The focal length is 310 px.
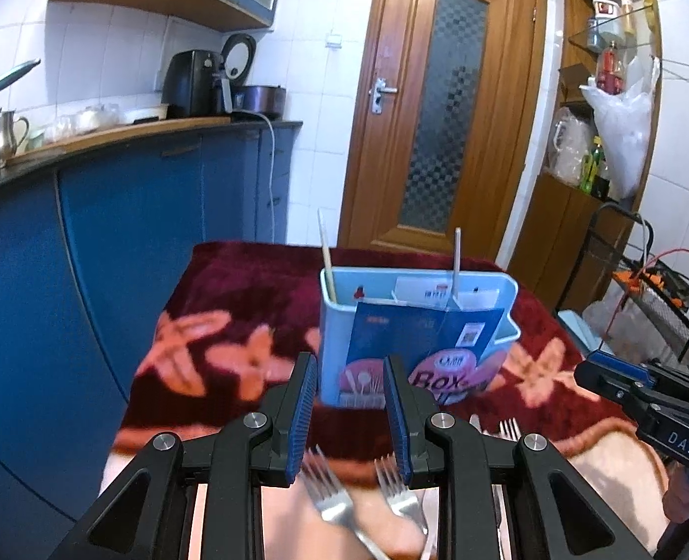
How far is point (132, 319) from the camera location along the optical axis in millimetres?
609

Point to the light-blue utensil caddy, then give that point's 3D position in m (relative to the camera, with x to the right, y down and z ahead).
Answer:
(339, 340), at (-0.004, 0.045, 0.225)

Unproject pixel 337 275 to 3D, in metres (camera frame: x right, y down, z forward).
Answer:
(-0.006, -0.004, 0.261)

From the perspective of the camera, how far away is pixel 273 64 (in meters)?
1.24

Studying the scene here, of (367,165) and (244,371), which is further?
(367,165)

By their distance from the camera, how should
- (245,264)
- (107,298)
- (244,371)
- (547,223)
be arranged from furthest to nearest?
(547,223), (107,298), (245,264), (244,371)

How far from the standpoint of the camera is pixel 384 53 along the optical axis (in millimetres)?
1125

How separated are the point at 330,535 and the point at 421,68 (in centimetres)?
155.2

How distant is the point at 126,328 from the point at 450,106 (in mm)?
1503

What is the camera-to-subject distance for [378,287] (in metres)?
0.27

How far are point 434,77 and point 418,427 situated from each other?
1.50 meters

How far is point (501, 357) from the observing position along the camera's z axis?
26.1 cm

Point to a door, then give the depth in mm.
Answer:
[438, 116], 1240 mm

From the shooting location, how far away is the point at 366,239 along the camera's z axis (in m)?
1.59

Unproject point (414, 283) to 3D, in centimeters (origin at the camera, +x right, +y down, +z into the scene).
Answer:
(6.4, 0.4, 27.5)

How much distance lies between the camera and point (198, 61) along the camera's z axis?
786mm

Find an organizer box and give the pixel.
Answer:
(416, 334)

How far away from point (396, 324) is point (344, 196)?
1.37 meters

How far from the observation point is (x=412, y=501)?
18.2cm
